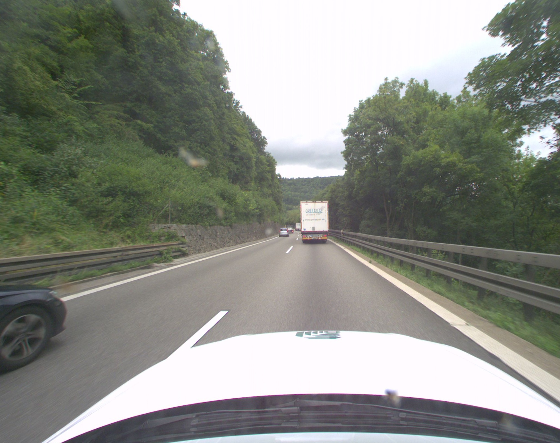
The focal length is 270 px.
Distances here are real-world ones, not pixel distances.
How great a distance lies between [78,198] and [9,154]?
106 inches

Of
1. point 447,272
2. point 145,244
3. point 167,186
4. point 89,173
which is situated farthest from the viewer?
point 167,186

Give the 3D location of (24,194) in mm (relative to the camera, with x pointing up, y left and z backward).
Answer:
(974, 9516, -11720)

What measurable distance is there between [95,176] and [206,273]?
7.59m

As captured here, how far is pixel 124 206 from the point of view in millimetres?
13862

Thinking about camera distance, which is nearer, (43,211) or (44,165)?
(43,211)

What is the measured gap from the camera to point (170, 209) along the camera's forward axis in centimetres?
1509

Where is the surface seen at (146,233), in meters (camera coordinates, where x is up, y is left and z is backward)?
(-0.60, 6.45, -14.43)

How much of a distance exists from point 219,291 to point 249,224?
25982 millimetres

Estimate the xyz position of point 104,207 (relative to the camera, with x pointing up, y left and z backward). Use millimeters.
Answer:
(606, 7598, -13196)

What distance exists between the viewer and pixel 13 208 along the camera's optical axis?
9.82 meters

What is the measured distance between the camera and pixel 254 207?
118 ft

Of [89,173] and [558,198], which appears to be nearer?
[558,198]

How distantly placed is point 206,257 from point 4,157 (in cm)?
860

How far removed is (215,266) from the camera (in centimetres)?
1131

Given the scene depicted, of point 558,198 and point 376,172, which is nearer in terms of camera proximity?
point 558,198

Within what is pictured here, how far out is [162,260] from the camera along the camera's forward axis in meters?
12.7

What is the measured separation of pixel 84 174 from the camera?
43.5ft

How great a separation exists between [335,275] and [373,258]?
6035mm

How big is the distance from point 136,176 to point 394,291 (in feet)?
45.3

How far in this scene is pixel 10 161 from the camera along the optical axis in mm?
12686

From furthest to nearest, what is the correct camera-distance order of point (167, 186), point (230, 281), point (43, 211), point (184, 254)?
point (167, 186)
point (184, 254)
point (43, 211)
point (230, 281)

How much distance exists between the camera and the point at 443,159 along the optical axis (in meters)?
13.9
